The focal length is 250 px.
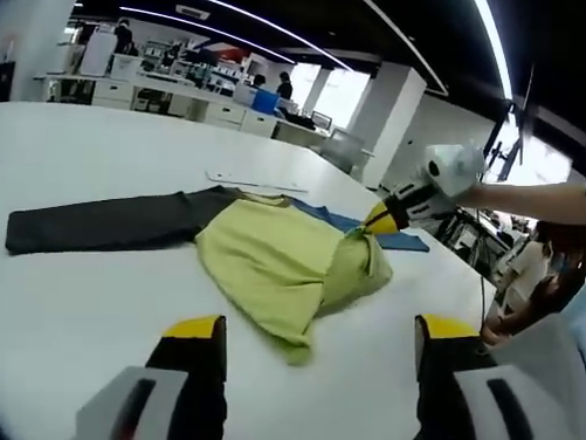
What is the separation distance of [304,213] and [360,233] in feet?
0.709

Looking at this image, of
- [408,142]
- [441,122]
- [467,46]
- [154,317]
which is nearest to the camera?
[154,317]

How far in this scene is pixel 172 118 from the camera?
0.885m

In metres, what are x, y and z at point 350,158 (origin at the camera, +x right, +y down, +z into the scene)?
(0.711, -0.772, 2.974)

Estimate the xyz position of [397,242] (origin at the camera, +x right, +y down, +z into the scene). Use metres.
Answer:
(0.275, 0.062, 0.612)

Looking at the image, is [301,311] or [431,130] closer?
[301,311]

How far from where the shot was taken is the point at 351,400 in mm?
194

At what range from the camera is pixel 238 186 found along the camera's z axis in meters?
0.545

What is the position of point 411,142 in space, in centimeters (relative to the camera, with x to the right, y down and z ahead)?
(252.4, -168.8, 470.8)

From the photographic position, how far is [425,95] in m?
4.410

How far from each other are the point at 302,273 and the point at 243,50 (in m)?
7.040

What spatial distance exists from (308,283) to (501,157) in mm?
2028

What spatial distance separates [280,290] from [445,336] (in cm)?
23.3

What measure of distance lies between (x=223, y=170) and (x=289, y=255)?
34.1 cm

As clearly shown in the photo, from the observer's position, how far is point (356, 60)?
15.389 ft

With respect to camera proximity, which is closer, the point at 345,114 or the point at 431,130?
the point at 431,130

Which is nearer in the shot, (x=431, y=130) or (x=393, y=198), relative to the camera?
(x=393, y=198)

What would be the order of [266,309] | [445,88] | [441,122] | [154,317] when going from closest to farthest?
1. [154,317]
2. [266,309]
3. [445,88]
4. [441,122]

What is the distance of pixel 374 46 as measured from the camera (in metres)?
3.576

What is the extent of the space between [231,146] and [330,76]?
564.9 centimetres

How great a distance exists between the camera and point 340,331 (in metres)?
0.279

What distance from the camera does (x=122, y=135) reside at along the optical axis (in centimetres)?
54.5

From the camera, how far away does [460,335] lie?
79 millimetres
